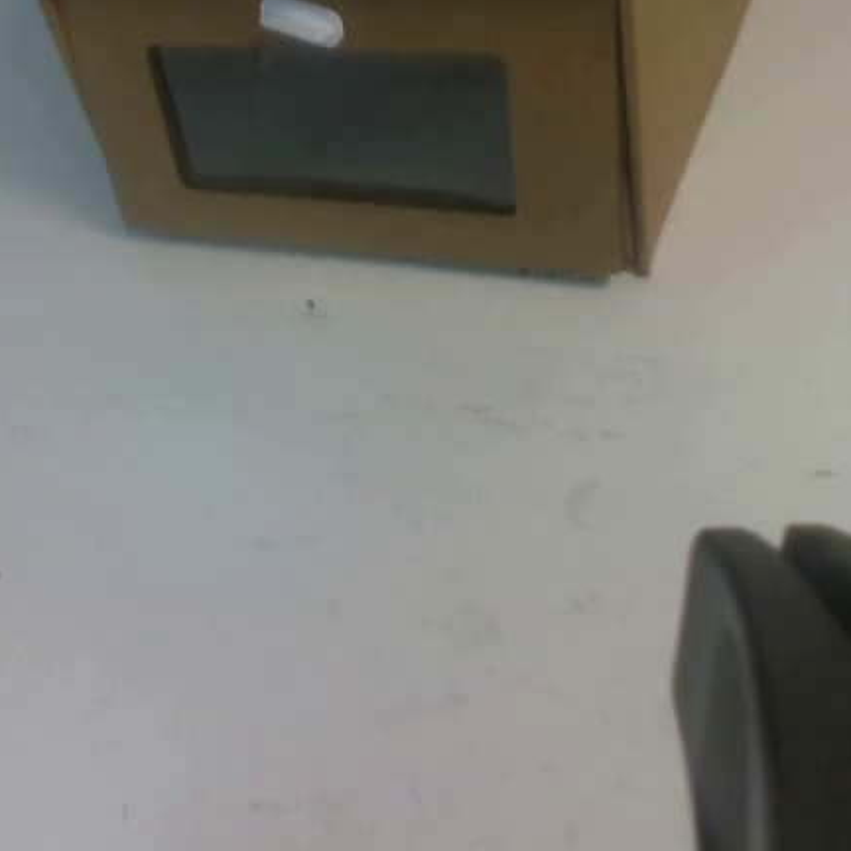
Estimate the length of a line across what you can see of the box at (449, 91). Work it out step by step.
True size ≈ 30.6 cm
Endpoints: (79, 91), (714, 91)
Apparent size = 714 - 79 = 635 px
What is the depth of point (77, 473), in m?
0.544
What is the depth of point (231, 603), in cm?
46.9
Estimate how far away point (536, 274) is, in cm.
55.4
